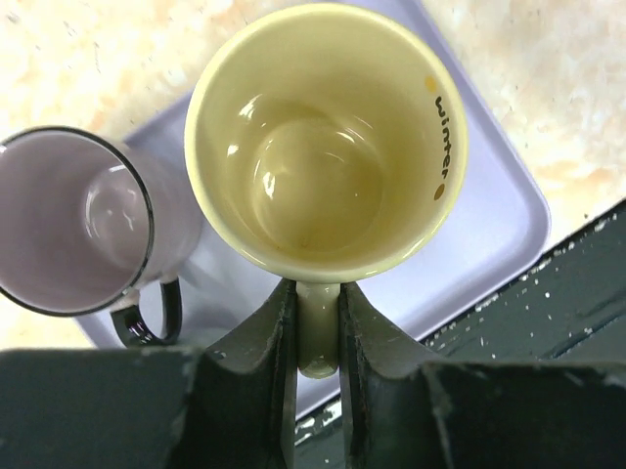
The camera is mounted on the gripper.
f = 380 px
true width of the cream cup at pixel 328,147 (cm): 7.4
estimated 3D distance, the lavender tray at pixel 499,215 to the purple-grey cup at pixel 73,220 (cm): 28.1
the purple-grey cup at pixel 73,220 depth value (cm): 24.4
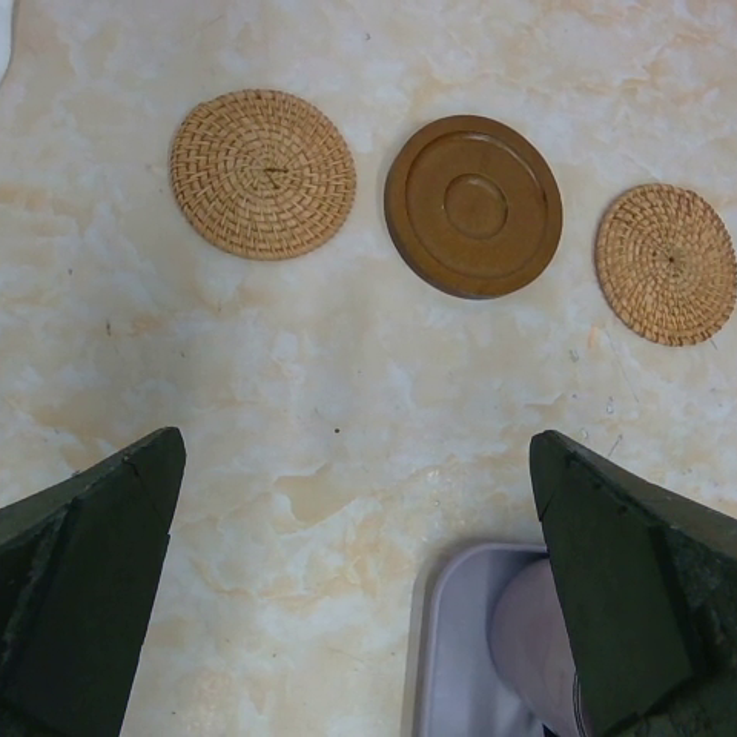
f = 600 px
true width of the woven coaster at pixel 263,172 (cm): 10.0
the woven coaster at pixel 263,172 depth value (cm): 32.4
